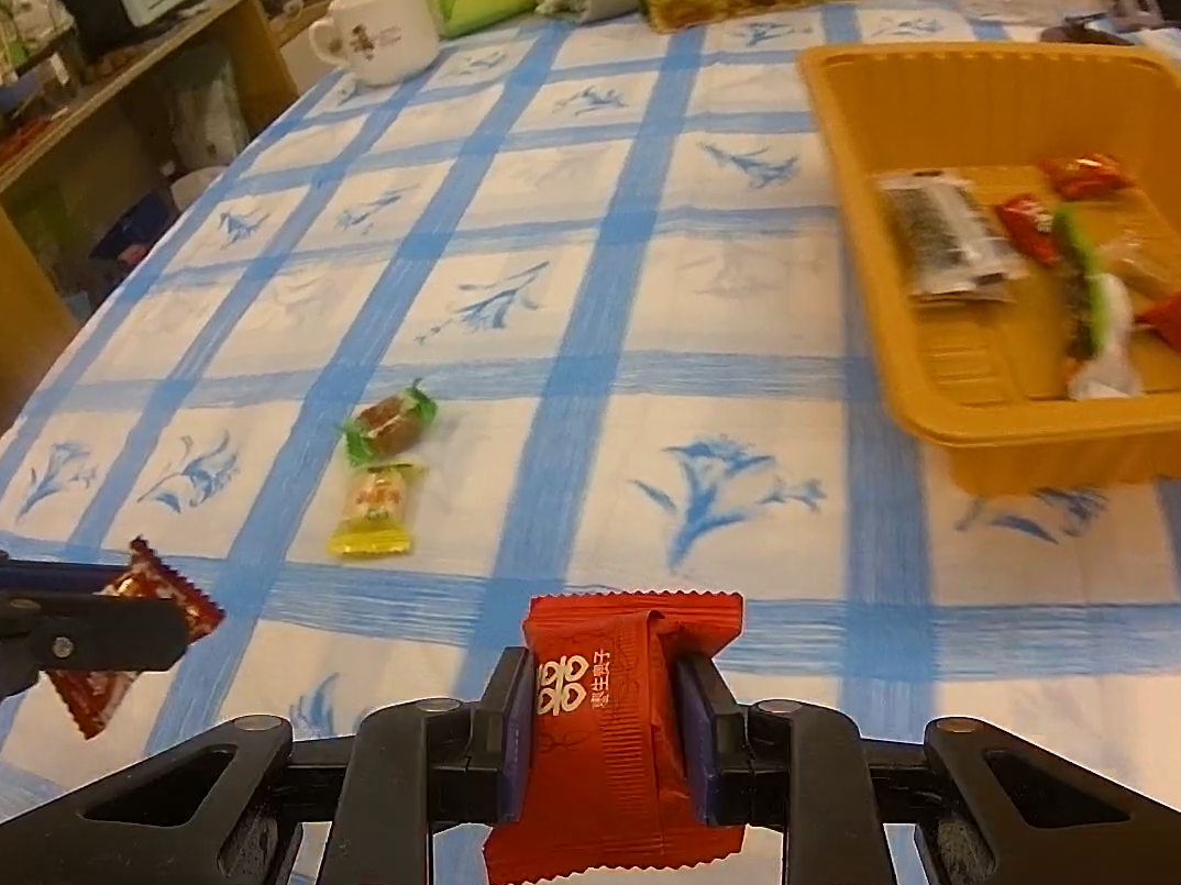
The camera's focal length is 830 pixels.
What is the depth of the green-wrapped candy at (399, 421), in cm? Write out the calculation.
Actual size ~ 4.1 cm
Endpoints: (347, 448), (436, 404)
Apparent size = sqrt((436 - 347)**2 + (448 - 404)**2) = 99 px
Distance = focal length * actual size / apparent size = 830 * 4.1 / 99 = 34.4 cm
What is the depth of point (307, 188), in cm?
54.1
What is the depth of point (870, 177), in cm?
39.9
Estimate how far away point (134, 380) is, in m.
0.43
